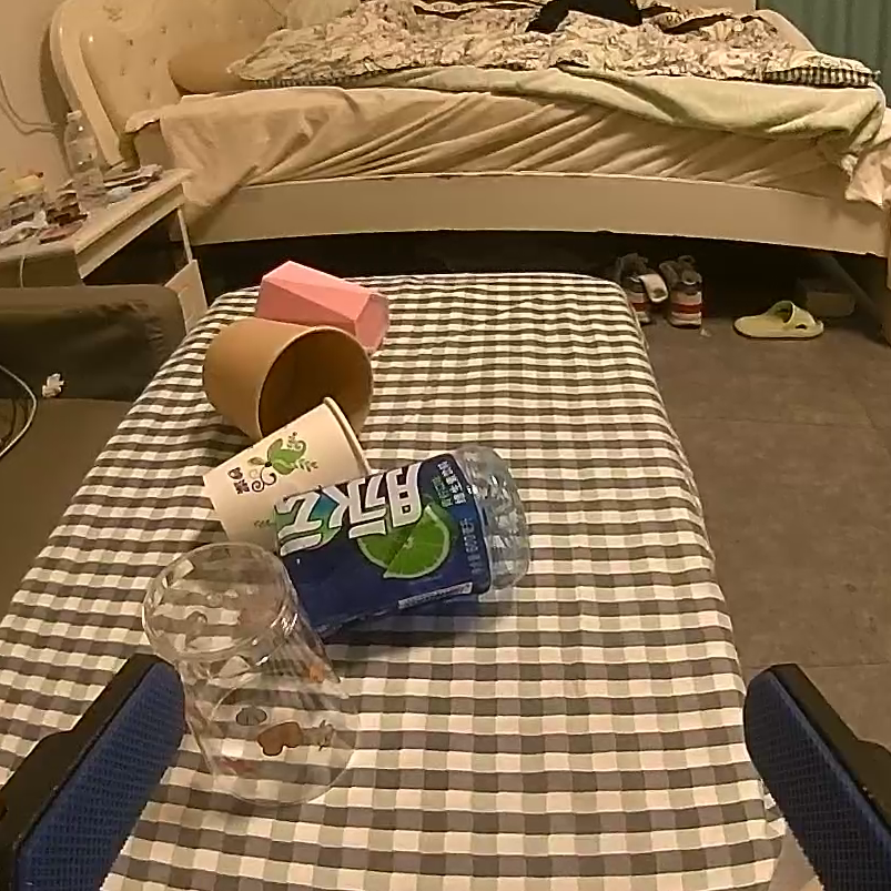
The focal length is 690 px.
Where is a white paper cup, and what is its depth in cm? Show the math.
Location: (315, 451)
Endpoints: (221, 521), (357, 437)
Size in pixels = √((357 - 221)² + (521 - 437)²) = 160 px
Actual size ≈ 8.2 cm
Distance = focal length × actual size / size in pixels = 690 × 8.2 / 160 = 35.4 cm
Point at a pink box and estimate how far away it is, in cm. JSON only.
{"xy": [297, 295], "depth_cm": 50.9}
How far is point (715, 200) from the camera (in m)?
1.38
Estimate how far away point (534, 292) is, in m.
0.61
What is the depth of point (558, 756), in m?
0.27
